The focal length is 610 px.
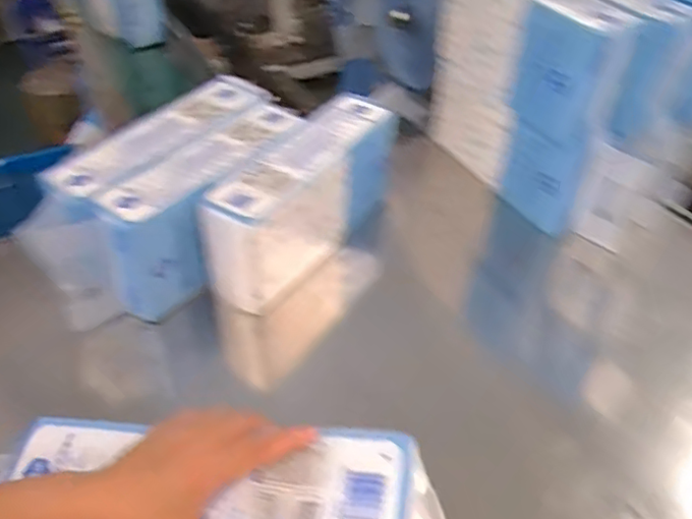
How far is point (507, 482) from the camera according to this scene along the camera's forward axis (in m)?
1.12

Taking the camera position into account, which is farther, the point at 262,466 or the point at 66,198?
the point at 66,198

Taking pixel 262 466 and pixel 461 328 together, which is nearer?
pixel 262 466

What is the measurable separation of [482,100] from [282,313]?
455 mm

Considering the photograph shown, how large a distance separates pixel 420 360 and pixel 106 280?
2.098ft

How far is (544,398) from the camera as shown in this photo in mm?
1111

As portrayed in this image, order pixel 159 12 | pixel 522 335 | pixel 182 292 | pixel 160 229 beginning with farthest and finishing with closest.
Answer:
pixel 159 12 > pixel 522 335 > pixel 182 292 > pixel 160 229

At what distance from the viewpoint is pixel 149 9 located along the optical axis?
5.195 ft

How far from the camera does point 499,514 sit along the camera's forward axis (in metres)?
1.12

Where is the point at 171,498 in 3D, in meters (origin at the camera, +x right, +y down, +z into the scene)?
(-0.111, 0.151, 0.383)

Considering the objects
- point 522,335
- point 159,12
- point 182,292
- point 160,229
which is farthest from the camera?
point 159,12

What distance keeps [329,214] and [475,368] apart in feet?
1.59

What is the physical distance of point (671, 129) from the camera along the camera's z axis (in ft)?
2.71

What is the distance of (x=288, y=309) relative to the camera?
83.4cm

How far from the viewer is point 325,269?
0.88m

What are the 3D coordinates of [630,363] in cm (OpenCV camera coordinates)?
(48.5, 17.8, 105.2)

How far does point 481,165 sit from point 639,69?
0.960ft

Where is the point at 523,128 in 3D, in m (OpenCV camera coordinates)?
(0.260, -0.192, 0.900)

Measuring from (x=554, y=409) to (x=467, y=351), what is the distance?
183mm

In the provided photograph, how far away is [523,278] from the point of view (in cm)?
107.0

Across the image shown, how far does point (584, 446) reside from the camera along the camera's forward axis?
3.586 feet

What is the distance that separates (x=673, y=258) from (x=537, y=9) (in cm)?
46.2

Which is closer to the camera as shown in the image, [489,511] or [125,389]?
[125,389]
